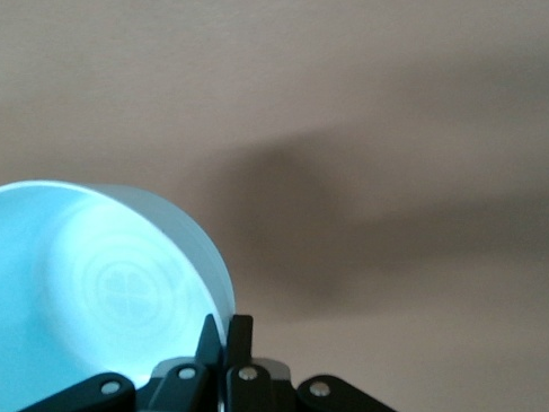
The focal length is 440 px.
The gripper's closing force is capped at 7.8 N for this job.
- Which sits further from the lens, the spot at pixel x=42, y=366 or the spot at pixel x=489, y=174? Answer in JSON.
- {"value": "spot at pixel x=489, y=174"}
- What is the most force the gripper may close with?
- 7.8 N
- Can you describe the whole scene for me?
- A black gripper with silver screws reaches in from the bottom, right at the rim of a round, pale blue container seen on the left. The container's inside is brightly lit, and the plain beige-grey surface behind it has soft, dark shadows on it.
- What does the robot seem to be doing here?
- Gripping a cup or bowl
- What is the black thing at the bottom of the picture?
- It is the gripper, with black fingers and silver screws.
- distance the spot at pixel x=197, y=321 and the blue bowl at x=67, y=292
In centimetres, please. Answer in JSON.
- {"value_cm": 5.8}
